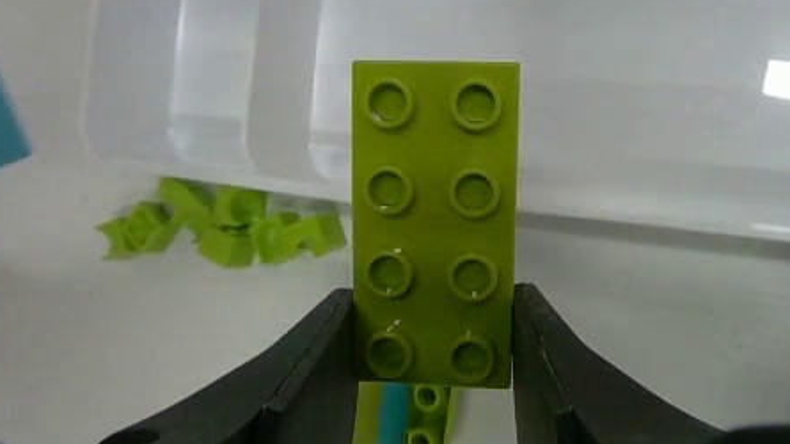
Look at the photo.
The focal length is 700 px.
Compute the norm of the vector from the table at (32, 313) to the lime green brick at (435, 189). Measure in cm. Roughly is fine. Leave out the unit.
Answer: 30
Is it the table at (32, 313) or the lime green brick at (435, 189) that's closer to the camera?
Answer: lime green brick
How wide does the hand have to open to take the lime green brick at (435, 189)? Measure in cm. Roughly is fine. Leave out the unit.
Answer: 3
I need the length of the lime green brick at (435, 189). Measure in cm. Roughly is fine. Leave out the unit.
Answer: 6
